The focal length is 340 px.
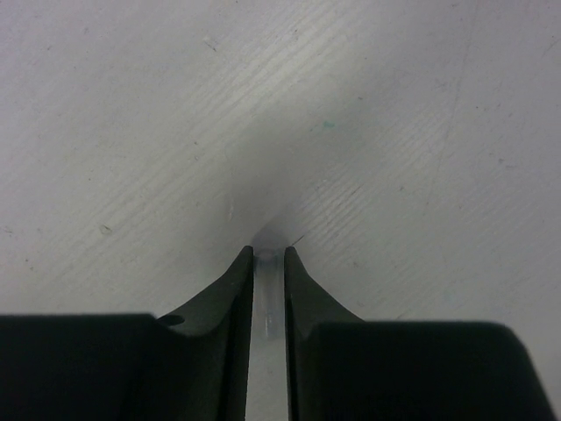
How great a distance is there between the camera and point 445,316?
0.525ft

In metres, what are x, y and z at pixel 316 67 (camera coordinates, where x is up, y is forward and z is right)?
(0.056, 0.132, 0.012)

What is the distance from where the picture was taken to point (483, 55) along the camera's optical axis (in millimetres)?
133

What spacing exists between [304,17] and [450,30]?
57mm

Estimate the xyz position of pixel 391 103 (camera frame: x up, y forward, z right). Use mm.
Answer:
(44, 136, 42)

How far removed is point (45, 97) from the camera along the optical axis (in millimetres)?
130

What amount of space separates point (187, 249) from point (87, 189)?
0.155 ft

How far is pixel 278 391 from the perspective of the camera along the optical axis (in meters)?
0.166

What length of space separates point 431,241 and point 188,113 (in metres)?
0.116

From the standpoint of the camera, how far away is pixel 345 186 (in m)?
0.143

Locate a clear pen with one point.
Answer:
(267,298)

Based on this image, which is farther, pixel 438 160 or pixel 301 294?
pixel 438 160

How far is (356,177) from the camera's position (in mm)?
142

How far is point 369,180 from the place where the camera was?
14.3 cm

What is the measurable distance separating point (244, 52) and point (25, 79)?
84mm

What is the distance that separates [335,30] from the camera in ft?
0.422

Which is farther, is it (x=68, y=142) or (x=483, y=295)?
(x=483, y=295)

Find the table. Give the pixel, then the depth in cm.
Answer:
[131, 132], 13.5 cm

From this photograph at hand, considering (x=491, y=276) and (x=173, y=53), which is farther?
(x=491, y=276)
